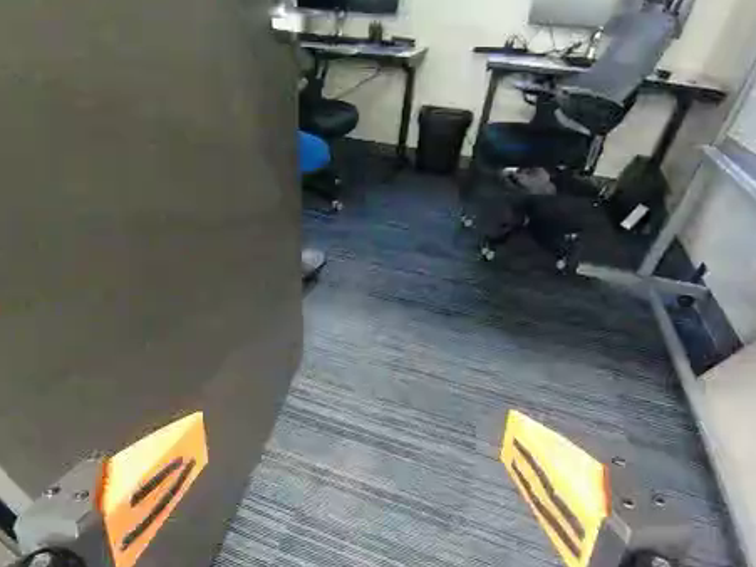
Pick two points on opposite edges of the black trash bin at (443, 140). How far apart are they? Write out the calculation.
Physical size ≈ 31.0 cm
Edge pixels: (419, 138), (463, 142)
Size in pixels = sqrt((463 - 419)^2 + (142 - 138)^2) = 44 px
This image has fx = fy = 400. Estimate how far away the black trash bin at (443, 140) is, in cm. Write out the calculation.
Distance = focal length * physical size / size in pixels = 400 * 31.0 / 44 = 281.8 cm
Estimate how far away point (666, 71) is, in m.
2.208
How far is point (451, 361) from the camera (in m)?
1.470
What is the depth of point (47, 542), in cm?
10.8
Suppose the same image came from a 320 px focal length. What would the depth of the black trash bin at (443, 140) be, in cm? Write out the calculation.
Distance = focal length * physical size / size in pixels = 320 * 31.0 / 44 = 225.5 cm
